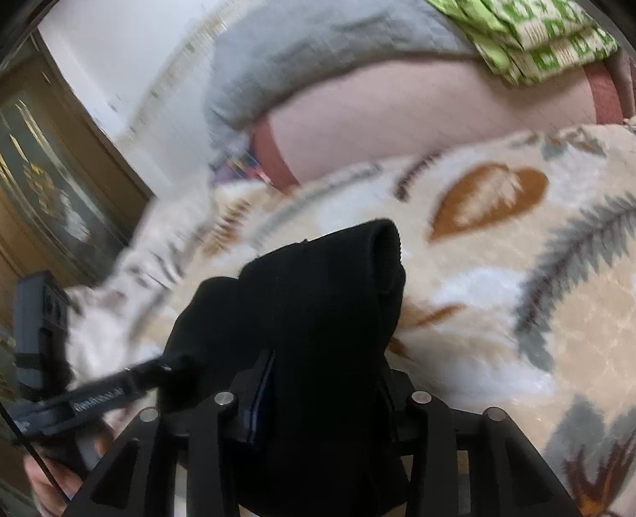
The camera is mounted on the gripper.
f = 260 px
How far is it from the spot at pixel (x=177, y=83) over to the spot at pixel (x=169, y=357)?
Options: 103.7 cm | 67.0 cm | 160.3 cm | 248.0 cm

103.7 cm

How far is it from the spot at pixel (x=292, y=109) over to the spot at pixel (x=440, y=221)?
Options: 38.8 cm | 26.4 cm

38.8 cm

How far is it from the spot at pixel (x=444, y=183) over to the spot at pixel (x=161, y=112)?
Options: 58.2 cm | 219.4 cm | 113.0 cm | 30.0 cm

113.0 cm

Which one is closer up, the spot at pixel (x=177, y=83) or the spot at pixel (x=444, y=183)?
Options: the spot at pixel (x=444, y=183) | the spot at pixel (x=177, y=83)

the spot at pixel (x=444, y=183)

